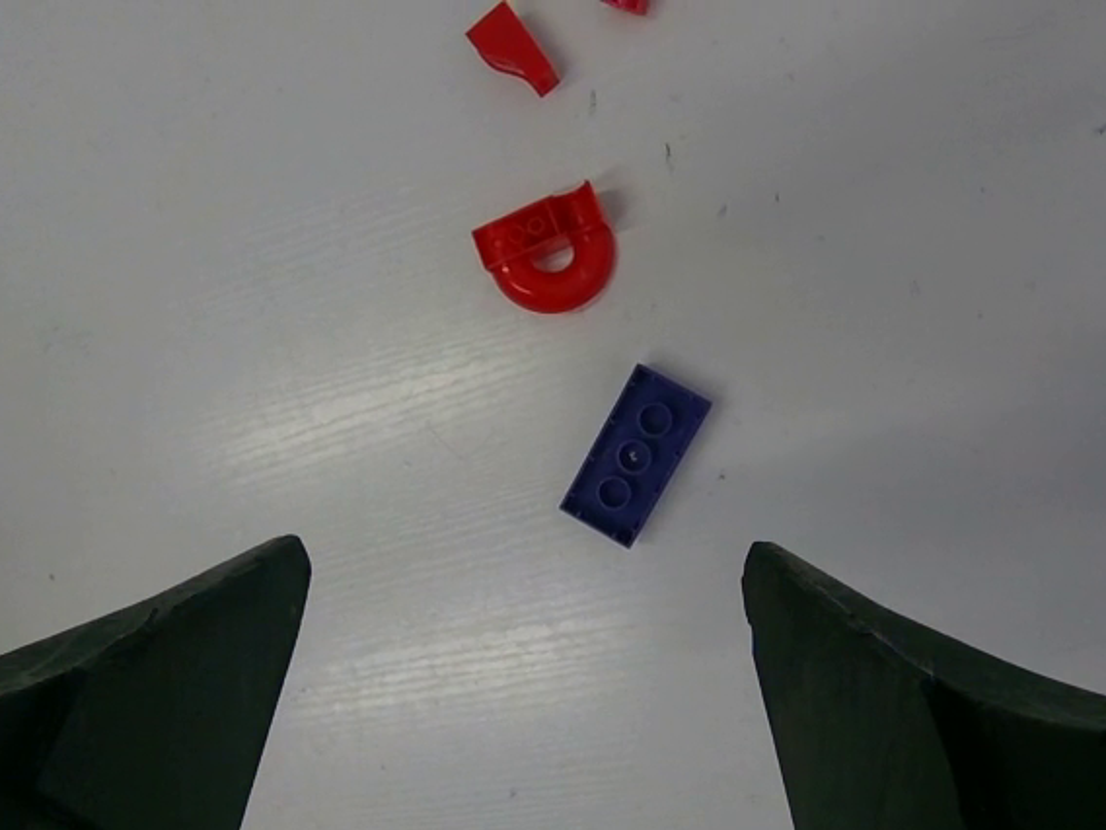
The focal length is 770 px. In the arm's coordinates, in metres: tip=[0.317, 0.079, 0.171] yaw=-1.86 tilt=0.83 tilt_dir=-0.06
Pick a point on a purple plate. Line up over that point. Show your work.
Purple plate: pixel (635, 454)
Spot straight below the gripper: (636, 484)
Error right in the image ≈ -0.001 m
Error up in the image ≈ 0.011 m
Image right, in the arm's axes = (cos(yaw), sin(yaw)) = (cos(-1.86), sin(-1.86)) = (-0.285, -0.958)
Image up, in the arm's axes = (-sin(yaw), cos(yaw)) = (0.958, -0.285)
Move = error right · image right + error up · image up = -0.001 · (-0.285, -0.958) + 0.011 · (0.958, -0.285) = (0.011, -0.002) m
Goal = tip + move = (0.317, 0.079) + (0.011, -0.002) = (0.328, 0.077) m
Distance to move = √(0.011² + (-0.002)²) = 0.011 m
Lined up before the move (within 0.02 m)? 0.011 < 0.02, so yes
